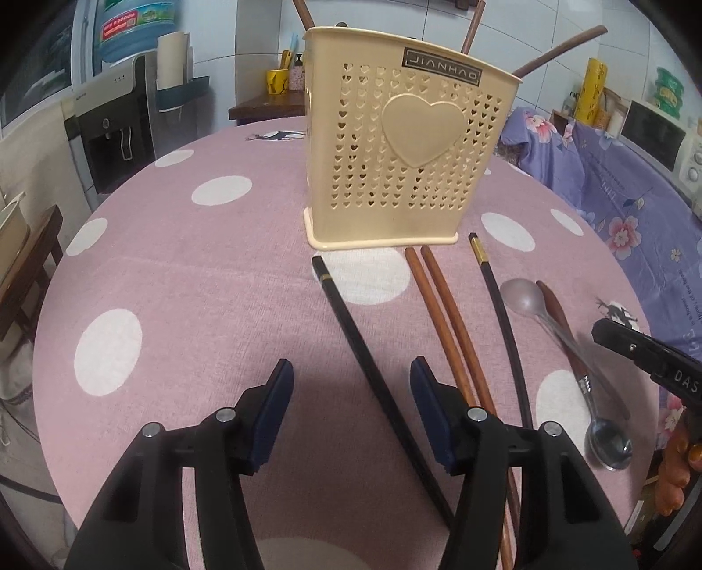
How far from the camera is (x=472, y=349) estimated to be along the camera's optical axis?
5.86 inches

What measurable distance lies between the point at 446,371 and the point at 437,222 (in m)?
0.119

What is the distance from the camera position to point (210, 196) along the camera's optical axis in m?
0.244

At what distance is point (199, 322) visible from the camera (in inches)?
5.80

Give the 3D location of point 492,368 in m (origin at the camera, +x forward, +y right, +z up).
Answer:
(0.146, 0.087, -0.046)

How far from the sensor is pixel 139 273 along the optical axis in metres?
0.166

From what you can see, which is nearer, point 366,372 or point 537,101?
point 366,372

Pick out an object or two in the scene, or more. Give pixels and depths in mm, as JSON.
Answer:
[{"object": "black chopstick", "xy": [351, 333], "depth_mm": 153}, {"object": "cream perforated holder", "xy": [408, 145], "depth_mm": 144}, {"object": "translucent plastic spoon", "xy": [524, 298], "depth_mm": 187}, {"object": "pink polka-dot tablecloth", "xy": [184, 272], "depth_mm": 172}]

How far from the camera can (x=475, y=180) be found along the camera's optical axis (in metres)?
0.176

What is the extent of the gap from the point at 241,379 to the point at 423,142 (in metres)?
0.173

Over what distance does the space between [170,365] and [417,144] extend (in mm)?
199

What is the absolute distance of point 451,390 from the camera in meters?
0.087

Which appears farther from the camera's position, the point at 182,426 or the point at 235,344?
the point at 235,344

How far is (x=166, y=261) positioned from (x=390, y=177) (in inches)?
7.16

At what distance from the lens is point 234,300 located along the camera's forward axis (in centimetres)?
16.1

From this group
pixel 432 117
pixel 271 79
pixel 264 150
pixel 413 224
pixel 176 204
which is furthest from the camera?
pixel 271 79

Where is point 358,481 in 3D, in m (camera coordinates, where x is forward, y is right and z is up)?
(0.102, 0.003, -0.086)

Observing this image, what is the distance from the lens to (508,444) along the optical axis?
0.060 meters
